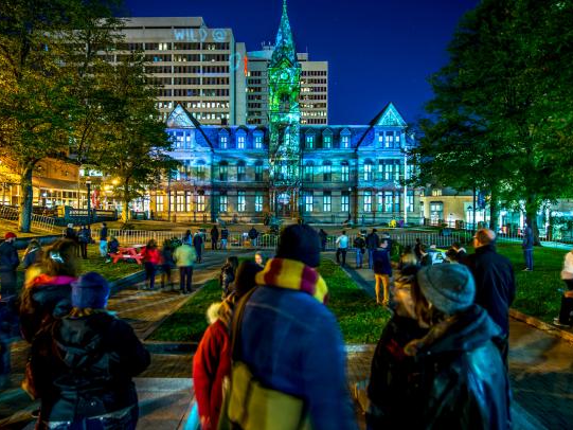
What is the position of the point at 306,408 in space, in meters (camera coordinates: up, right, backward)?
(-0.87, 0.09, -1.73)

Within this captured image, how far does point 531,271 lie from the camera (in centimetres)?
1505

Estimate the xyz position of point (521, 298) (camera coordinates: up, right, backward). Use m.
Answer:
(-2.34, 6.60, -10.85)

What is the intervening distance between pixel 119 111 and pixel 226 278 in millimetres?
19820

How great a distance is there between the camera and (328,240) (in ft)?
101

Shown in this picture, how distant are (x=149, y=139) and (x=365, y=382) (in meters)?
28.6

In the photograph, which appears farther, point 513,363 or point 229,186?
point 229,186

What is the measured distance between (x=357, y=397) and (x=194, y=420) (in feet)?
9.18

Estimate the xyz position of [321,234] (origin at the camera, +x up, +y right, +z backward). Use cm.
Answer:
(-133, 235, -2595)

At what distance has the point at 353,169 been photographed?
5137 cm

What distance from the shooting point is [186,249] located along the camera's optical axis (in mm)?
12607

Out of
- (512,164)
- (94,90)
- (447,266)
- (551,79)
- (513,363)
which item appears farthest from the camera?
(94,90)

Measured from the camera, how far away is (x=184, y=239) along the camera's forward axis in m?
20.6

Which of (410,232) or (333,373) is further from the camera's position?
(410,232)

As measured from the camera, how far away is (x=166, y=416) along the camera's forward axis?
482 centimetres

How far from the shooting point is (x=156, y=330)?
818 centimetres

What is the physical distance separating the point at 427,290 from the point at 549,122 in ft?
47.7

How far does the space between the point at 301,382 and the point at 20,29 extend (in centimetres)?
2586

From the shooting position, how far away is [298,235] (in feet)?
7.03

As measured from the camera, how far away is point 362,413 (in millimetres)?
5013

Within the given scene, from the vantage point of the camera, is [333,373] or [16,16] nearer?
[333,373]

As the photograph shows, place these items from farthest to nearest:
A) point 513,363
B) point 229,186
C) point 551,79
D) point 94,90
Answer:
1. point 229,186
2. point 94,90
3. point 551,79
4. point 513,363

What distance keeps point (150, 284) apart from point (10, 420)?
843cm
